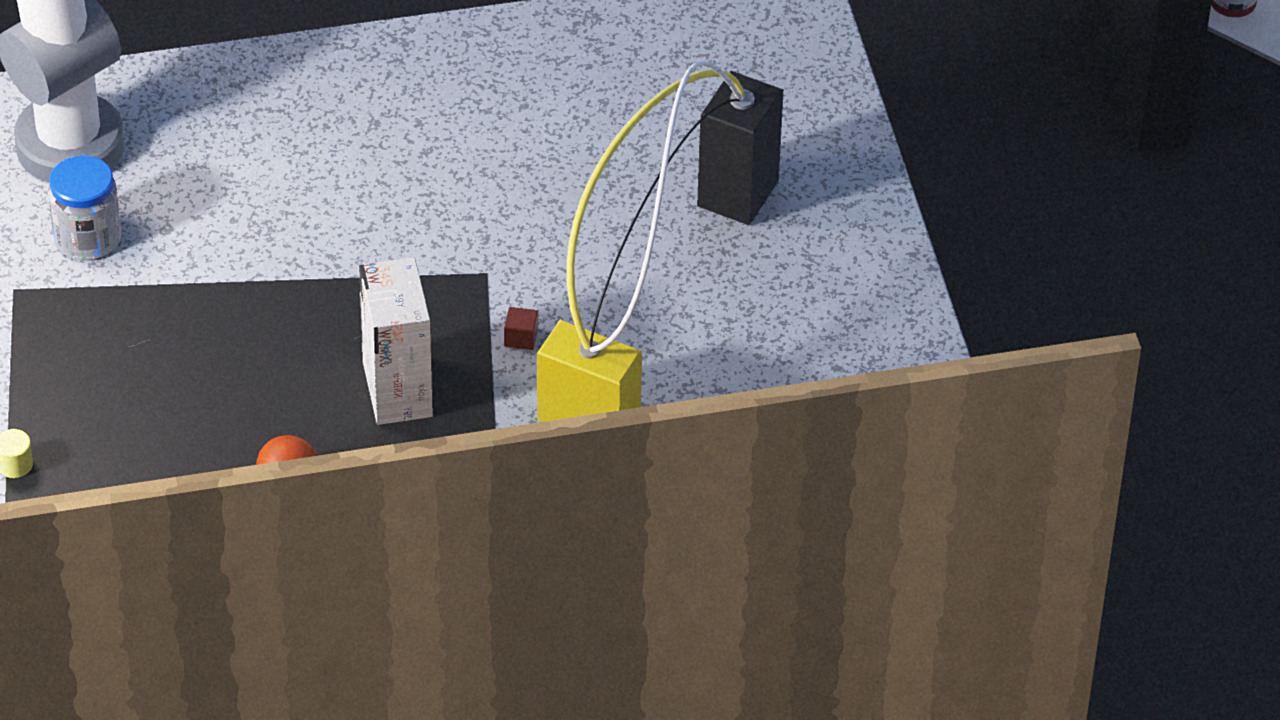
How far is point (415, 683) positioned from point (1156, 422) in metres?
1.842

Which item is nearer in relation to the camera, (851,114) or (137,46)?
(851,114)

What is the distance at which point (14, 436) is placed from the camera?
501.4cm

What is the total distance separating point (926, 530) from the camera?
461.3cm

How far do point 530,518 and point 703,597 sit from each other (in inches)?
9.49

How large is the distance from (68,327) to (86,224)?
11.8 centimetres

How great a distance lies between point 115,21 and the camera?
21.897ft

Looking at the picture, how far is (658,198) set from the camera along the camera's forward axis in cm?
489.4

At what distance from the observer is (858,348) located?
5.169 meters

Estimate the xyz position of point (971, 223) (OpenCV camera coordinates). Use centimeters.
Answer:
(45.9, -18.9, 644.0)

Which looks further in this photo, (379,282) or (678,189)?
(678,189)

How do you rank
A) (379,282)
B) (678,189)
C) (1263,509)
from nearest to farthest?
(379,282)
(678,189)
(1263,509)

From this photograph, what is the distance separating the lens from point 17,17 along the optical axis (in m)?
6.676

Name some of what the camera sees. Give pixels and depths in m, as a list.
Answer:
- jar [84, 207]: 5.171 m
- cylinder [15, 453]: 4.998 m

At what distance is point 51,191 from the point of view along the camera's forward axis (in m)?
5.182

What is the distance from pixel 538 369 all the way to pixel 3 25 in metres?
1.891

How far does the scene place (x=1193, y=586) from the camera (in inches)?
237.16

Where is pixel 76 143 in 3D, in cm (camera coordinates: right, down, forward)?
(-64.2, -24.7, 529.8)
